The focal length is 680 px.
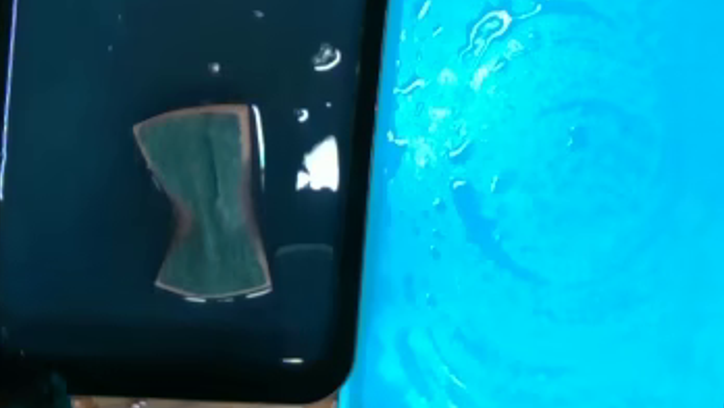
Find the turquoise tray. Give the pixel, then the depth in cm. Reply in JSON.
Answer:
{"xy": [629, 125], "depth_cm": 37.6}

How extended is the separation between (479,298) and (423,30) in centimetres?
15.0

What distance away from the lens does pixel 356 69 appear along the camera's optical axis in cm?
35.2

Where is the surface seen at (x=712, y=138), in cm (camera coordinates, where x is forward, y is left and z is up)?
(38.2, -20.6, 3.8)

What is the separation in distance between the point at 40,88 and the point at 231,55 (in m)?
0.093

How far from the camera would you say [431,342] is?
373mm

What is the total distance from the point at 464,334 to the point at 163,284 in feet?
0.529

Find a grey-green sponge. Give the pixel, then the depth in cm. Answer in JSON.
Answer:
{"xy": [211, 200], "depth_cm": 32.8}

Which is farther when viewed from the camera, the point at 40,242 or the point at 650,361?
the point at 650,361

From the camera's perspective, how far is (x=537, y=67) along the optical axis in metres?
0.367

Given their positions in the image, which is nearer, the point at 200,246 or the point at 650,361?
the point at 200,246

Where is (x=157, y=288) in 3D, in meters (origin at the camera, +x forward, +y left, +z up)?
(0.351, 0.103, -0.042)

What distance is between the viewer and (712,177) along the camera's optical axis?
384 mm

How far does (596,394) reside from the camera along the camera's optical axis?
1.268 ft

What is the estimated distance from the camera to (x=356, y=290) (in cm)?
34.0

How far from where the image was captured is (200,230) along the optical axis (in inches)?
13.02

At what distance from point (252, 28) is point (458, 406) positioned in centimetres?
23.2

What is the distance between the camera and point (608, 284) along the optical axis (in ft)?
1.253

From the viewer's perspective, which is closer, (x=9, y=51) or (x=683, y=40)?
(x=9, y=51)
